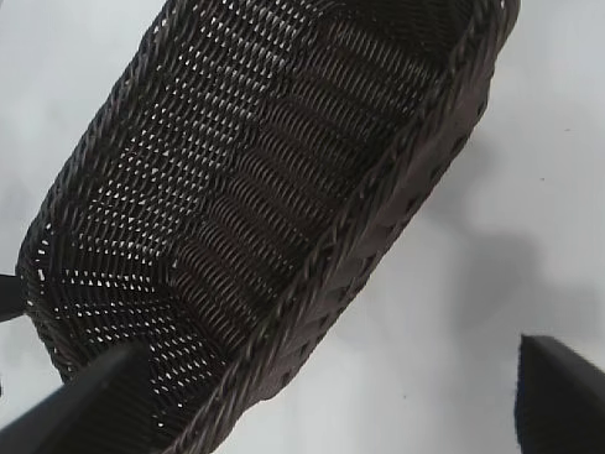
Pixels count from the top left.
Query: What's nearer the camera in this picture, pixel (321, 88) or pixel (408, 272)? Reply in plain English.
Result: Pixel (408, 272) is closer to the camera.
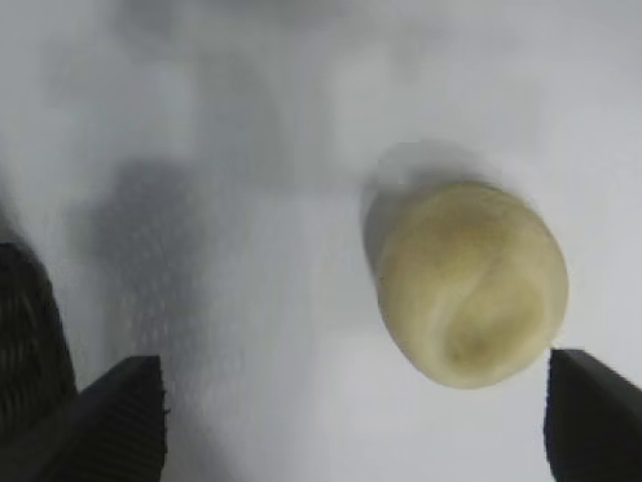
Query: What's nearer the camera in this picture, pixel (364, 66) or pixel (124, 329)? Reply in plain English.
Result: Pixel (364, 66) is closer to the camera.
